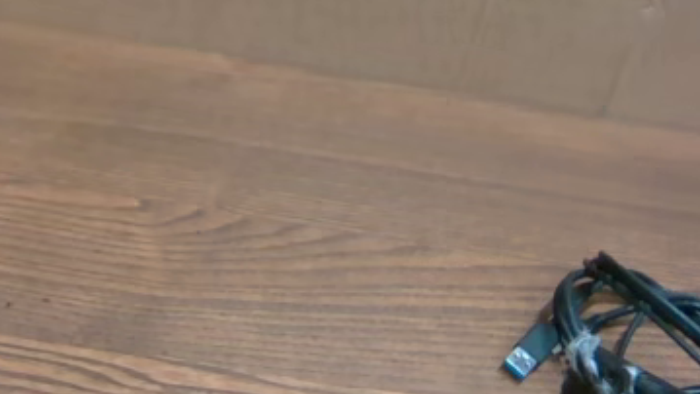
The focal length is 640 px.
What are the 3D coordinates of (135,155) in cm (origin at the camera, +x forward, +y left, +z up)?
(42.6, 14.9, 2.9)

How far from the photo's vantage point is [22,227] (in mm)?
344

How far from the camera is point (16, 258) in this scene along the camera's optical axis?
32.5 cm

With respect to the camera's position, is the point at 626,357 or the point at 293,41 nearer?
the point at 626,357

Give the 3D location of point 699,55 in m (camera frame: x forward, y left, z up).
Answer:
(0.628, -0.322, 0.133)

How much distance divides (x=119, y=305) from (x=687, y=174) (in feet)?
1.60

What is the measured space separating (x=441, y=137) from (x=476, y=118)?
0.07 m

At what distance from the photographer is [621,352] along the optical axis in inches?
14.70

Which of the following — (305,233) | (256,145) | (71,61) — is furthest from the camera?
(71,61)

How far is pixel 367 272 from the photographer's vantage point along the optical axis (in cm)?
38.2

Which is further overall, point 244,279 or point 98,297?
point 244,279

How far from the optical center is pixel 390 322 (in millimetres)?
352

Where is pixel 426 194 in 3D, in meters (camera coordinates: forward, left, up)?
(0.465, -0.052, 0.003)

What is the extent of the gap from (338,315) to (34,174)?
0.21m

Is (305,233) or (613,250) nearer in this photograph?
(305,233)

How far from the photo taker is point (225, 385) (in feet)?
0.97

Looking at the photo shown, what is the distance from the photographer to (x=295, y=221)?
40.6cm

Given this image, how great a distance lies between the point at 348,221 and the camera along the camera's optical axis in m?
0.42

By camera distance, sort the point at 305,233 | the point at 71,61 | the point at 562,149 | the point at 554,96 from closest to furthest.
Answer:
the point at 305,233
the point at 71,61
the point at 562,149
the point at 554,96

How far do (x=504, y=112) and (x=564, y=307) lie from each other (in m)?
0.28

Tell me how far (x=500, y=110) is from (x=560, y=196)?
0.451ft

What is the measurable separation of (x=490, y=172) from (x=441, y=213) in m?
0.08

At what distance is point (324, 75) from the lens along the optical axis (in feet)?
1.98
